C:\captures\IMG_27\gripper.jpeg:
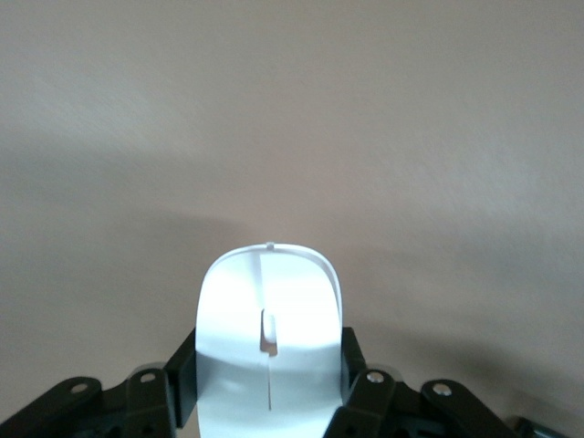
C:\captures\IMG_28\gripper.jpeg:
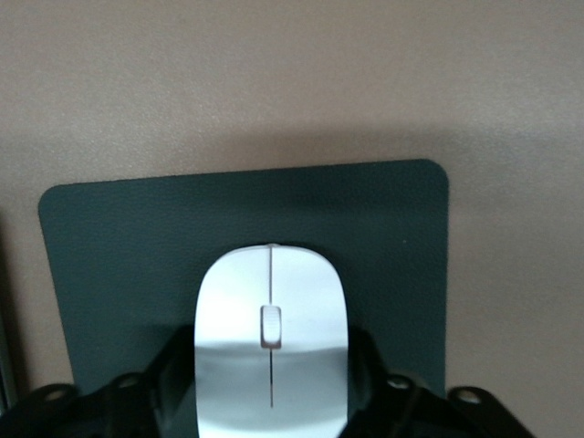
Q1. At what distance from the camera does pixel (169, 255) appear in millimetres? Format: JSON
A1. {"value_mm": 144}

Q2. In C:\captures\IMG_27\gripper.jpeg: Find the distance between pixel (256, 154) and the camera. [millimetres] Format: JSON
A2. {"value_mm": 228}

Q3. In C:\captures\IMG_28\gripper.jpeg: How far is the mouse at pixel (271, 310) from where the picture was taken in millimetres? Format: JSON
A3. {"value_mm": 133}

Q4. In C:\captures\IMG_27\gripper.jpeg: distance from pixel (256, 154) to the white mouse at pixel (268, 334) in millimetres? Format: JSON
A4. {"value_mm": 132}

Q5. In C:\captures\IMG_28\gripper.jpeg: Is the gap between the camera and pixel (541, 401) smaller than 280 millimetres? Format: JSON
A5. {"value": true}

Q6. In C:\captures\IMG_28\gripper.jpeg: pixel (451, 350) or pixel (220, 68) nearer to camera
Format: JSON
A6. {"value": "pixel (220, 68)"}

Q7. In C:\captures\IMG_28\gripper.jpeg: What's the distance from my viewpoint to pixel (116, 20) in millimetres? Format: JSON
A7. {"value_mm": 127}

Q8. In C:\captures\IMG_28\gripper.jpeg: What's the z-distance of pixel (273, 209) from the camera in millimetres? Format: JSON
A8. {"value_mm": 142}

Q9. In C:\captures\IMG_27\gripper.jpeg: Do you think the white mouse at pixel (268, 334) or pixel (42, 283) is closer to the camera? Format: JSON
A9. {"value": "white mouse at pixel (268, 334)"}

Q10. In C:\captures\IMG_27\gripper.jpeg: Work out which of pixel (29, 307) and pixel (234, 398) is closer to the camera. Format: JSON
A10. {"value": "pixel (234, 398)"}

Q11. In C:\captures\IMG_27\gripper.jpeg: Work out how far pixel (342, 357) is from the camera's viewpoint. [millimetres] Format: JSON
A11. {"value_mm": 135}

